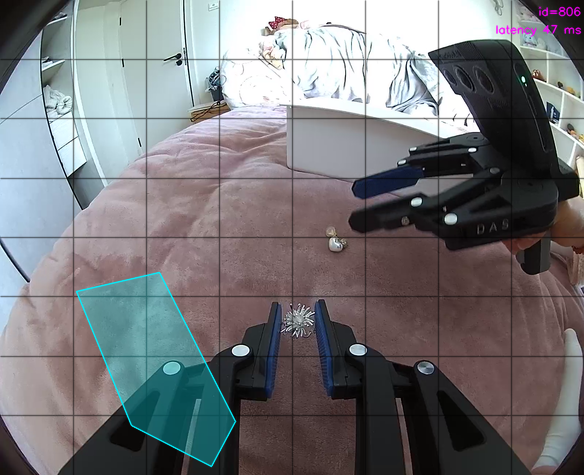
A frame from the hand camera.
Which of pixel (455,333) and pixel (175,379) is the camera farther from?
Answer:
pixel (455,333)
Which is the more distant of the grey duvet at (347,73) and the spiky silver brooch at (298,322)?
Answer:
the grey duvet
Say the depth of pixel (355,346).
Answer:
roughly 7.9 cm
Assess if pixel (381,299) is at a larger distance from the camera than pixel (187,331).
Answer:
yep
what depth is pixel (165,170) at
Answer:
roughly 26.7 cm
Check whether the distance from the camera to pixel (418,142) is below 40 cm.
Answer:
yep
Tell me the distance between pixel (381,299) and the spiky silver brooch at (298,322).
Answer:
roughly 8.0 cm
